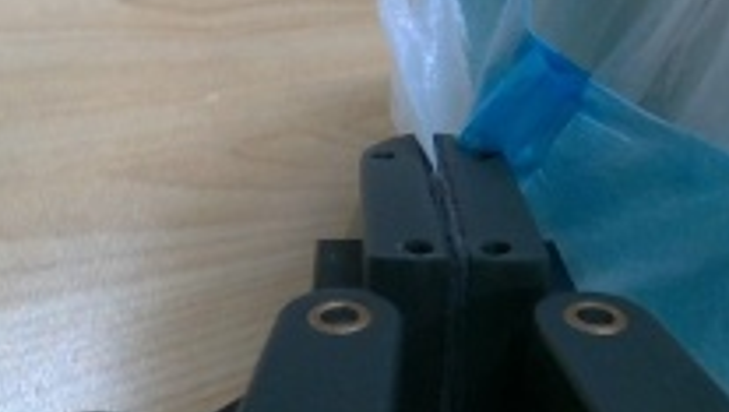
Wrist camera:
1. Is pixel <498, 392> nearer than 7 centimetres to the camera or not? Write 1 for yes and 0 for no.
0
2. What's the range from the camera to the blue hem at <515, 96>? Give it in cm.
Approximately 13 centimetres.
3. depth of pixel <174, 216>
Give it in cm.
Depth: 19 centimetres.
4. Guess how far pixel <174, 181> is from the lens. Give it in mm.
Around 192 millimetres.
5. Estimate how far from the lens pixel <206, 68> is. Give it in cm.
Looks like 22 centimetres.
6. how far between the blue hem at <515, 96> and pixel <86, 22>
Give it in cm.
Roughly 13 centimetres in a straight line.
